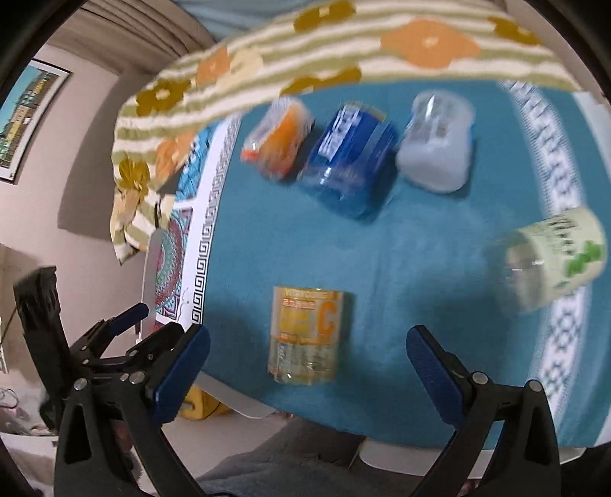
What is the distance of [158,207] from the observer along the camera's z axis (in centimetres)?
76.0

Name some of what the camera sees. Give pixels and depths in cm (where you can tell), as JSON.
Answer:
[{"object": "blue cup", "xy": [349, 161], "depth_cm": 15.8}, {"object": "orange cup", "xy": [279, 142], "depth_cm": 21.0}, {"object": "teal tablecloth", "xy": [401, 275], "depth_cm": 18.4}, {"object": "green-labelled cup", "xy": [550, 260]}, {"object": "white cup", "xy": [435, 145], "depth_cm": 12.8}]

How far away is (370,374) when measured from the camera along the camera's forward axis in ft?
0.599

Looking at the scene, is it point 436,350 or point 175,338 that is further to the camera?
point 175,338

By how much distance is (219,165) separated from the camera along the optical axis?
1.031 ft

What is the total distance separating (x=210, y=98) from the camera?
2.370ft

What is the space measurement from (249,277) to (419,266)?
175mm

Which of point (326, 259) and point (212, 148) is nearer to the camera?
point (326, 259)

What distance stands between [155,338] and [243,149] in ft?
0.624

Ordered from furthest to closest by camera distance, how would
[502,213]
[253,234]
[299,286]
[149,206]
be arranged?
[149,206] → [253,234] → [299,286] → [502,213]

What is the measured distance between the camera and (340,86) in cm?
24.3

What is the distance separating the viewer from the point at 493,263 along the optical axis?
0.485 feet

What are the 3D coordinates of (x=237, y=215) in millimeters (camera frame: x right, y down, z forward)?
(-85, -57, 280)

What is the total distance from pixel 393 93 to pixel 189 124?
87.5 centimetres

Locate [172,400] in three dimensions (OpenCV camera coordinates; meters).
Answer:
(-0.048, 0.050, 0.064)

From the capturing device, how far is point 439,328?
16.3 cm

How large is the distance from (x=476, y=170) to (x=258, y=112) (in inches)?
11.86

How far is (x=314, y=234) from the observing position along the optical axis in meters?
0.227
